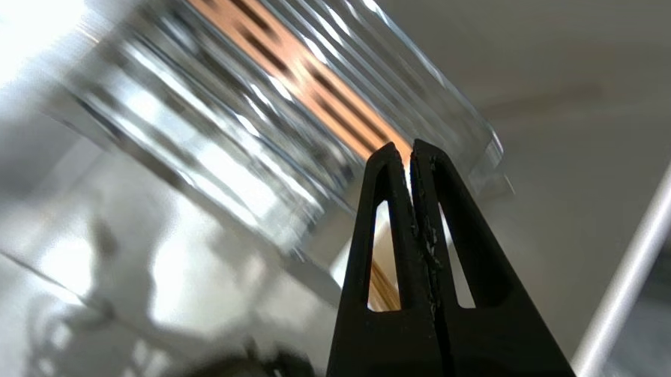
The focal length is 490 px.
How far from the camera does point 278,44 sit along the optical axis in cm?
47.0

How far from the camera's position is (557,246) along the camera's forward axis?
1.333 feet

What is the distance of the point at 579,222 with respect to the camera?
40.4 cm

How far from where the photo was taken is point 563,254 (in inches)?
15.52

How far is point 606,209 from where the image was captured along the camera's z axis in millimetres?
389

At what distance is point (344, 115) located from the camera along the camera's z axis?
49.0cm

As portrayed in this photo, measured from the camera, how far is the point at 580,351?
0.32 meters
